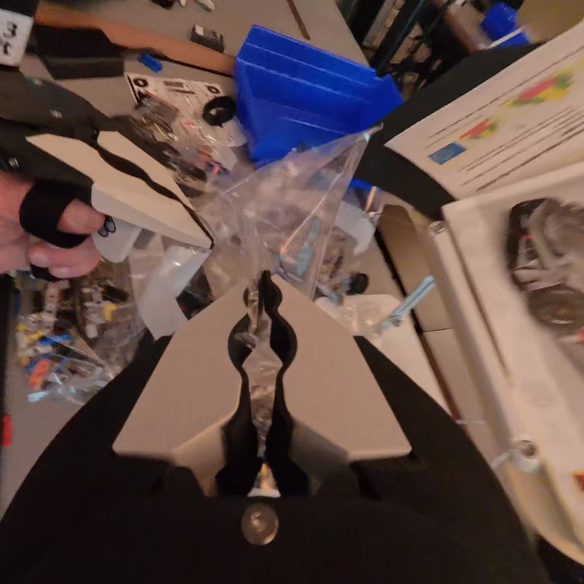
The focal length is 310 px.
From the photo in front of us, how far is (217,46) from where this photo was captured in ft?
1.806

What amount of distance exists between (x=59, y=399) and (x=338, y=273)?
352 millimetres

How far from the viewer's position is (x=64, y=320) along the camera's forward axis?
0.913ft

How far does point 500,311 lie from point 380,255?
29.0 cm

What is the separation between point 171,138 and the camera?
17.19 inches

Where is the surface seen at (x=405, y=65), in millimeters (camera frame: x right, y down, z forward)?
(699, -1423, 2132)

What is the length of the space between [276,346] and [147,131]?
0.426 meters

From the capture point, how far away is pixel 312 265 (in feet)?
0.581

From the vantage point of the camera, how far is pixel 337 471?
0.061 meters

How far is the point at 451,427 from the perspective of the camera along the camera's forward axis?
0.234 ft

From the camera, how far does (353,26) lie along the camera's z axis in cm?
283.5

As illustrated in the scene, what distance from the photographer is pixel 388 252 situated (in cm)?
56.1

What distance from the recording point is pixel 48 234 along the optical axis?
0.165m

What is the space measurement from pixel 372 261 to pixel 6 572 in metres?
0.526

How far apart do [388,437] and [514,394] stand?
23.4 cm

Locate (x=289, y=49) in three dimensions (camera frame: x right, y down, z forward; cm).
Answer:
(-0.8, -40.5, 54.8)

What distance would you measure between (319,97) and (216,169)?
1.078ft

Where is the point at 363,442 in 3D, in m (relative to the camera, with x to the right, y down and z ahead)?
(0.015, 0.032, 0.066)
